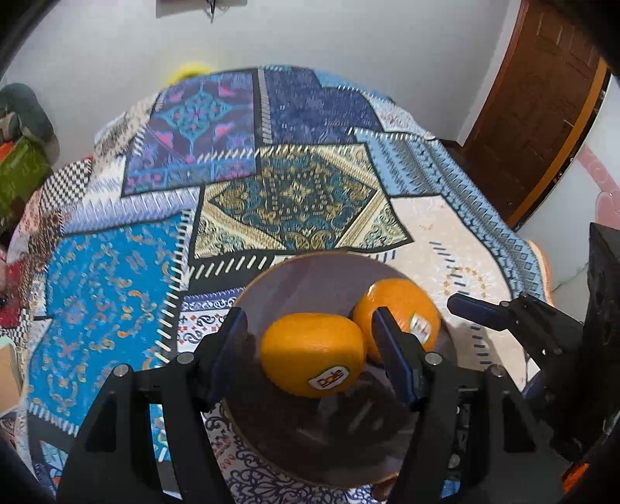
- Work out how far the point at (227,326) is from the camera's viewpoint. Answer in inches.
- Approximately 3.7 in
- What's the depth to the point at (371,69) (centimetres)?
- Approximately 106.4 cm
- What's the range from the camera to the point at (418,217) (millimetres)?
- Approximately 281 mm
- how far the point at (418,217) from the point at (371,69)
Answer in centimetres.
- Approximately 129.8 cm
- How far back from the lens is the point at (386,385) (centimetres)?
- Approximately 15.7 cm
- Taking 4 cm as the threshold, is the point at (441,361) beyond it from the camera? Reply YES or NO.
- YES
